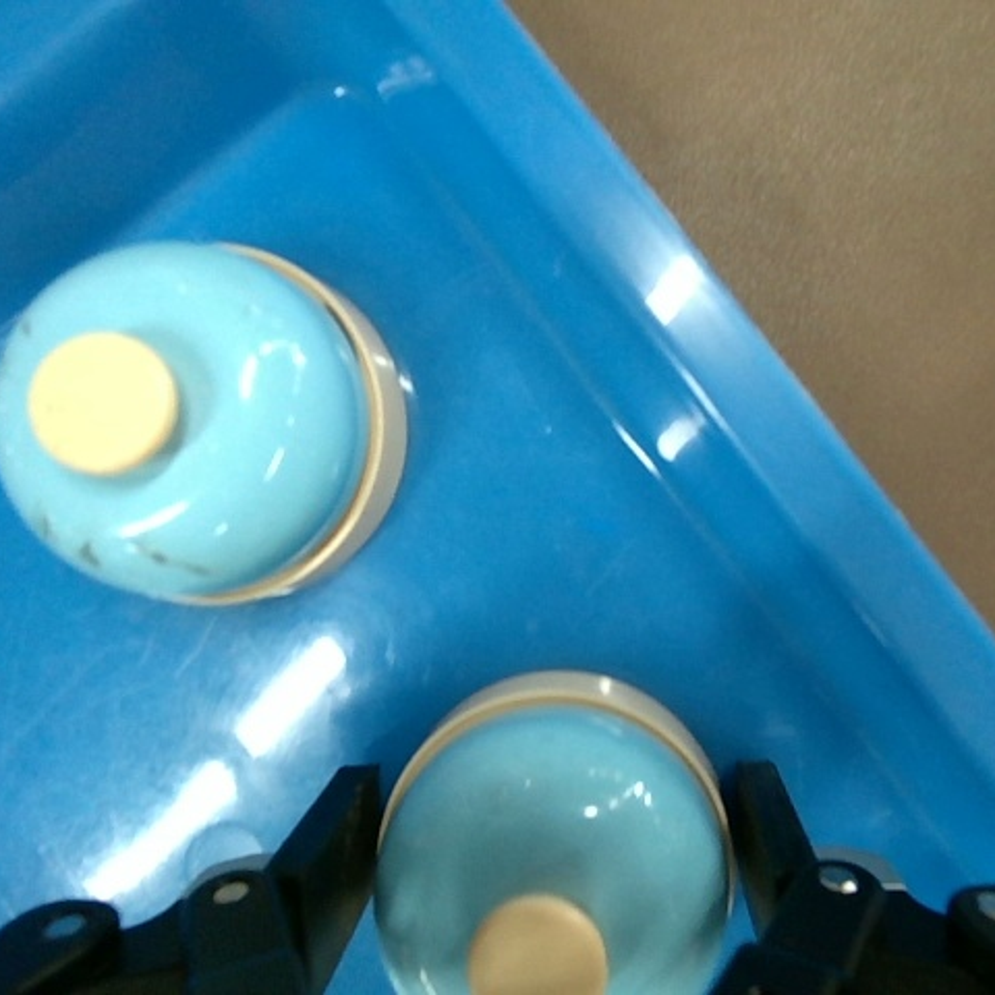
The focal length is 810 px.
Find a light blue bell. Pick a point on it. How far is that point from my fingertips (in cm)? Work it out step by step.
Where the fingertips would meet: pixel (555, 792), depth ≈ 16.4 cm
Light blue bell: pixel (554, 819), depth ≈ 11.9 cm
Ahead = object depth - fingertip depth = 11.9 - 16.4 = -4.5 cm
Right of the fingertips ≈ 0.3 cm
Down from the fingertips ≈ -1.2 cm
Total distance = √(ahead² + right² + down²) = √((-4.5)² + 0.3² + (-1.2)²) = 4.7 cm
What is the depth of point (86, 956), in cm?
9.8
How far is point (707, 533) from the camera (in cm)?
15.2
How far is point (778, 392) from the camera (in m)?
0.122
